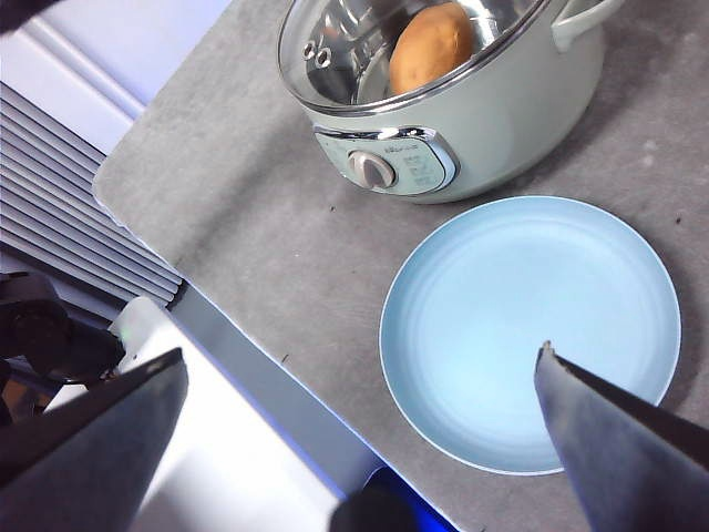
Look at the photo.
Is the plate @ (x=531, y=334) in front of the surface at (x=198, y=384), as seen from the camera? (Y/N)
Y

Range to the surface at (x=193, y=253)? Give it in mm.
589mm

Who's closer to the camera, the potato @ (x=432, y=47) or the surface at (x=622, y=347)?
the surface at (x=622, y=347)

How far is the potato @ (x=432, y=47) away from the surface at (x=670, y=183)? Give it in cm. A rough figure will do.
20cm

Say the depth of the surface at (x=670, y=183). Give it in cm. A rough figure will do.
36cm

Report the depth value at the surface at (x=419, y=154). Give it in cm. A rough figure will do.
36cm

